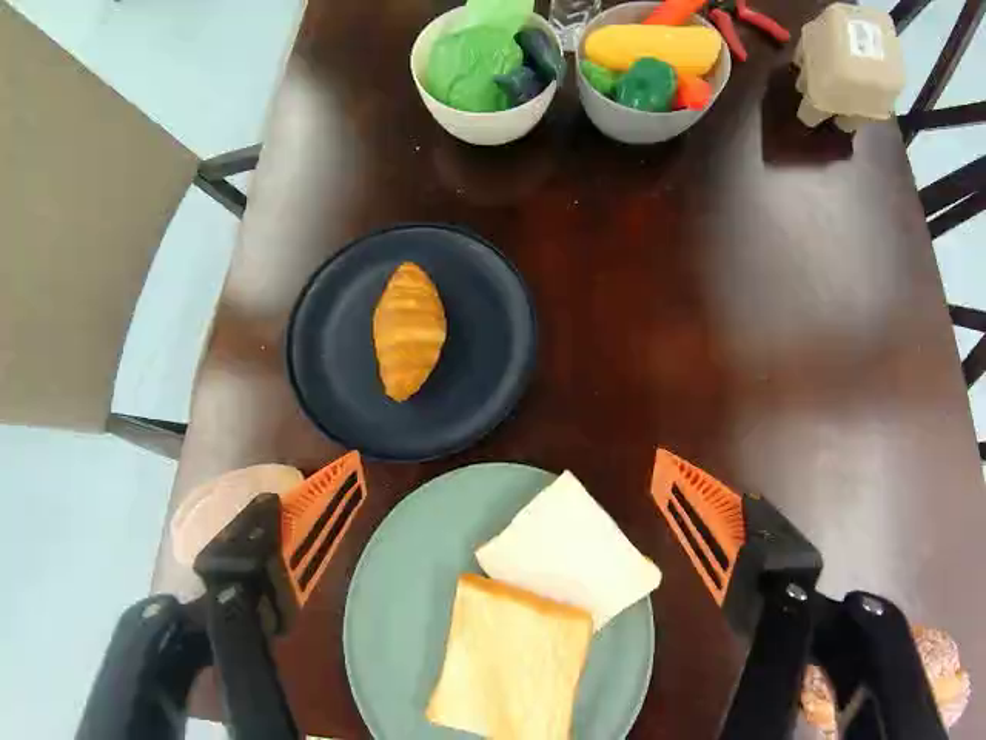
When grasped by the same hand, would the dark plate at 492,341 stick out further from the fingers than the croissant?
yes

Is a small cleared corner of the counter enough for the croissant if it's enough for the dark plate at 492,341?
yes

